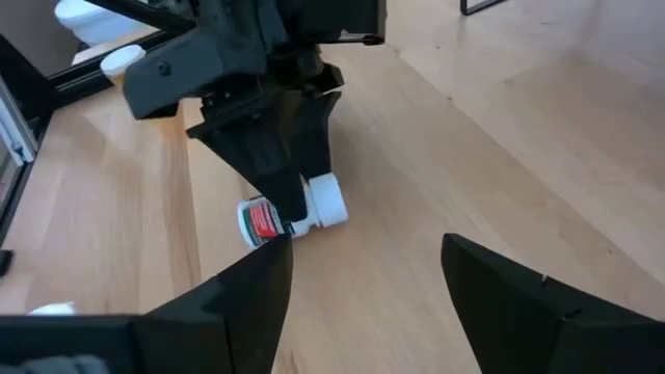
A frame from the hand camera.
What's the camera's distance to the point at <315, 226> (cm)? Format: JSON -> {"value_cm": 23.7}
dist the point at <410, 189> to the point at <638, 279> (cm)? Format: JSON -> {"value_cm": 13.0}
How far is the point at <327, 137> from where the picture was taken (cm)? Format: JSON -> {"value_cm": 25.5}
What is the depth value of the point at <302, 111> (cm)? Format: JSON -> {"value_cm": 25.4}
In this picture, how far from the camera is the point at <410, 189> (cm)? Format: JSON -> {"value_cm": 23.8}
I need to know which is nearer the camera, the point at <638, 279> or the point at <380, 117>. Format: JSON -> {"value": "point at <638, 279>"}
